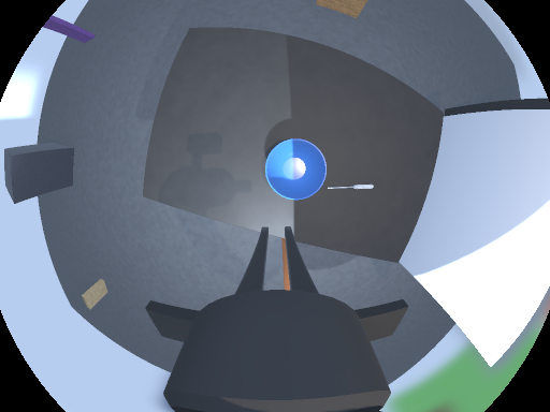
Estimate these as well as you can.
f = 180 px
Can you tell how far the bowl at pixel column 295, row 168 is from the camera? 46.1 centimetres
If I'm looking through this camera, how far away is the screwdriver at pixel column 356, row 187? 46.2 centimetres
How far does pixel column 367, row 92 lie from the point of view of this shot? 40.2 centimetres
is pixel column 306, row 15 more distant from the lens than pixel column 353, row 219 Yep
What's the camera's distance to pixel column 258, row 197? 48.6 centimetres
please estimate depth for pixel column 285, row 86 40.7 centimetres
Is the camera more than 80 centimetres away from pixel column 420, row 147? Nope
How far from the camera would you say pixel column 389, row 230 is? 50.7 centimetres
